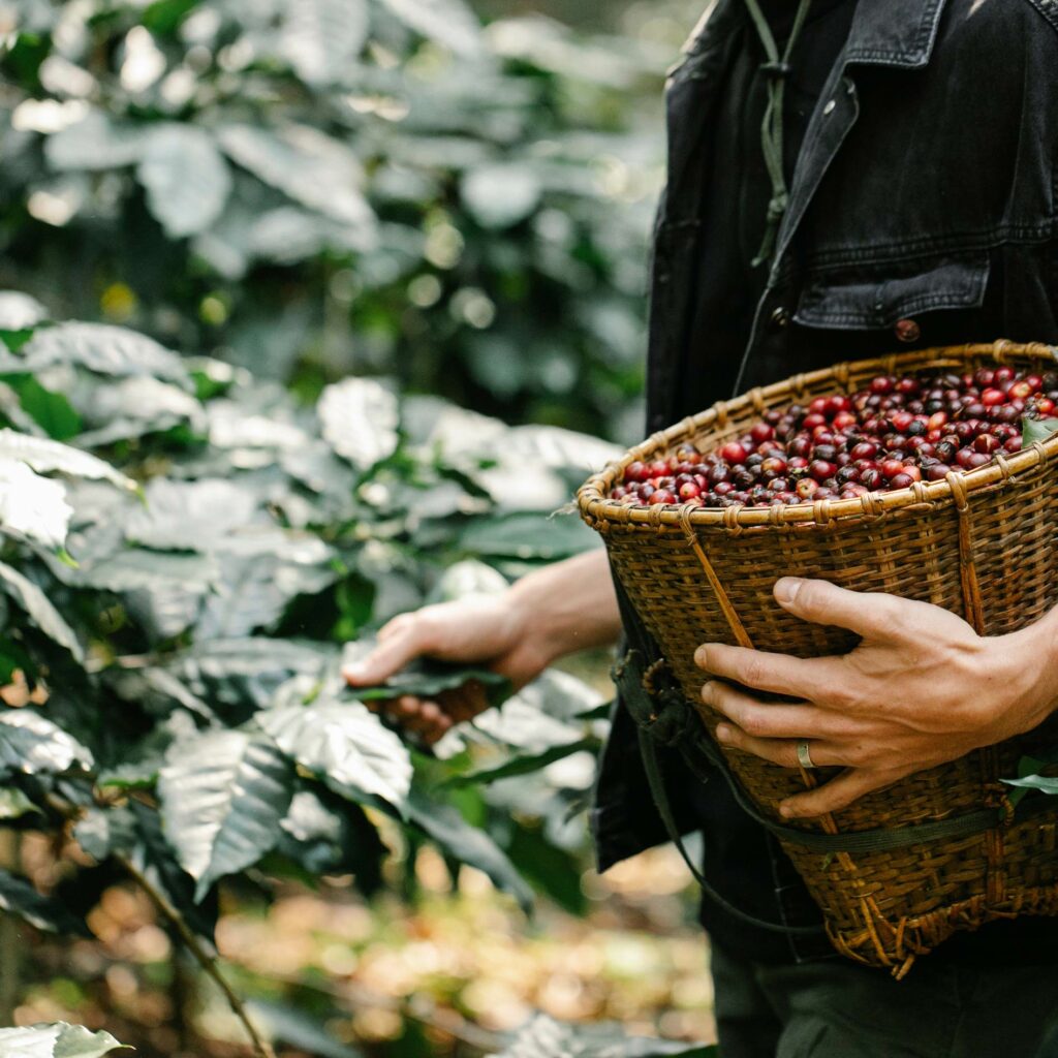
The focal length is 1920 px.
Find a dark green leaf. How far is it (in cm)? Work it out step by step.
Position in the image: (222, 801)
Edge pixels: (196, 898), (244, 732)
Size in pixels = sqrt((244 - 196)**2 + (898 - 732)**2) = 173 px
Physical size ~ 10.7 cm
Distance = focal length * physical size / size in pixels = 1920 * 10.7 / 173 = 118.8 cm
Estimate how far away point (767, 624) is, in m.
1.05
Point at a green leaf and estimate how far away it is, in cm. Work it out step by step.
Position in the image: (101, 352)
Edge pixels: (26, 344), (182, 363)
Size in pixels = sqrt((182 - 26)**2 + (363 - 344)**2) = 157 px
Physical size ~ 11.1 cm
Distance = focal length * physical size / size in pixels = 1920 * 11.1 / 157 = 135.7 cm
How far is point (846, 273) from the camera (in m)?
1.17
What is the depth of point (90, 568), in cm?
127.0
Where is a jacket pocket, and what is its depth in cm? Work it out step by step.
Position in the image: (891, 296)
Edge pixels: (794, 314), (986, 278)
Size in pixels = sqrt((986 - 794)**2 + (314 - 278)**2) = 195 px
Physical size ~ 11.7 cm
Distance = focal length * physical size / size in pixels = 1920 * 11.7 / 195 = 115.2 cm
